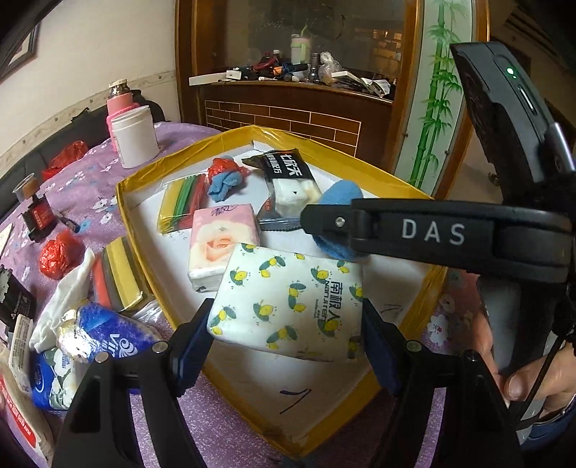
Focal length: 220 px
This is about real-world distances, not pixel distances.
| the spot at column 381, row 214–the spot at column 454, row 333 distance | 144 millimetres |
| the spot at column 385, row 301–the spot at column 383, row 84 distance | 814 millimetres |
| the spot at column 124, row 275–the spot at column 270, row 421 distance | 155 millimetres |
| the spot at column 270, row 421 z-depth | 98 millimetres |
